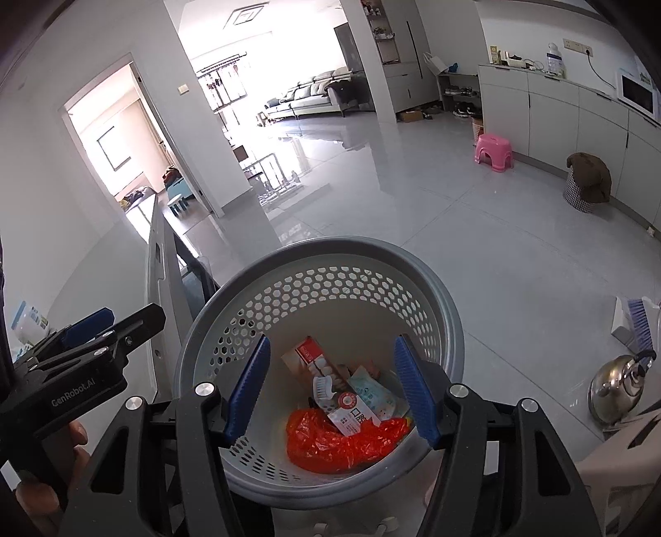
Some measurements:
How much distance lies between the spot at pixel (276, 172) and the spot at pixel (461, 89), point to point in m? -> 2.87
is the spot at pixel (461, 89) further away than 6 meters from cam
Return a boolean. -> False
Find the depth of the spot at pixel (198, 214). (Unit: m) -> 2.60
